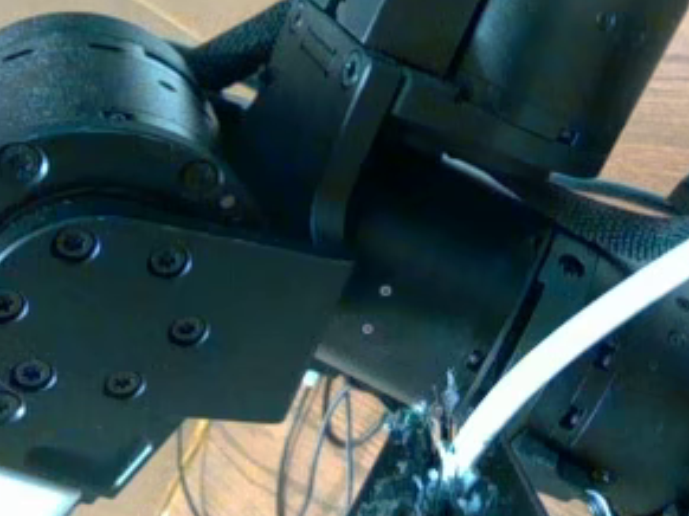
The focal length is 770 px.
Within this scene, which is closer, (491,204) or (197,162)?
(197,162)

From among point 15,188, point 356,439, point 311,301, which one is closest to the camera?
point 15,188

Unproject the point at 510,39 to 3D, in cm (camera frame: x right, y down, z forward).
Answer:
(3.1, -4.1, 13.8)

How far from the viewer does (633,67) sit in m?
0.143

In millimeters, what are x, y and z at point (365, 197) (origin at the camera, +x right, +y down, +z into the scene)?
(5, -12, 154)

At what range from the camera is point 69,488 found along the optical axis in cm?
13.9

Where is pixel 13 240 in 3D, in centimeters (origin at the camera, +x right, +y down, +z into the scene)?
(-4.5, -0.3, 11.1)

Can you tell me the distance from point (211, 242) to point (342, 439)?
64.1cm

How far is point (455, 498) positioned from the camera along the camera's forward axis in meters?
0.074

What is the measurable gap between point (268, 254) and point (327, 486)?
0.638 meters

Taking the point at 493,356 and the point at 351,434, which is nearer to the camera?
the point at 493,356

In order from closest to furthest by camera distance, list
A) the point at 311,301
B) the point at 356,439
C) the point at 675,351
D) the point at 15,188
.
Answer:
the point at 15,188
the point at 311,301
the point at 675,351
the point at 356,439

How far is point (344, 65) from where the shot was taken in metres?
0.138

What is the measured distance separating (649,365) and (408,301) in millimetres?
51

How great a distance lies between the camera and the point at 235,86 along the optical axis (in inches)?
7.02

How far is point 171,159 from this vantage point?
0.376 ft

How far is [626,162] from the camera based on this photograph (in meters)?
0.593

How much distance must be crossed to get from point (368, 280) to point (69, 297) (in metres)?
0.059

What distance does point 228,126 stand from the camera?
0.176 metres

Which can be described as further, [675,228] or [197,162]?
[675,228]

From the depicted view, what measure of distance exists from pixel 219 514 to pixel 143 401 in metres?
0.774

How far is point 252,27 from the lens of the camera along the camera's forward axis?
177mm

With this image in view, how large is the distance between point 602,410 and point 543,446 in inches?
0.60
